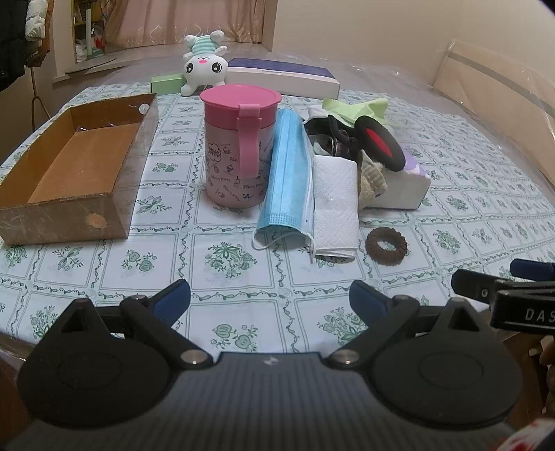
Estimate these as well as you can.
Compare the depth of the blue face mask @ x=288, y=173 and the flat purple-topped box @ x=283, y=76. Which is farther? The flat purple-topped box.
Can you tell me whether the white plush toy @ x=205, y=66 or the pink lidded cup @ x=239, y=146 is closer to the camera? The pink lidded cup.
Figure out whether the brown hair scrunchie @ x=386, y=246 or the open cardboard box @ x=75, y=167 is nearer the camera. The brown hair scrunchie.
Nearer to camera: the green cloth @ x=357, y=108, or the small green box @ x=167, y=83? The green cloth.
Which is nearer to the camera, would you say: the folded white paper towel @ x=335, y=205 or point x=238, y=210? The folded white paper towel @ x=335, y=205.
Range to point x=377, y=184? Around 278 mm.
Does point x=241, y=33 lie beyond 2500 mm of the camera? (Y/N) N.
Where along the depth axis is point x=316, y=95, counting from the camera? Around 677 mm.
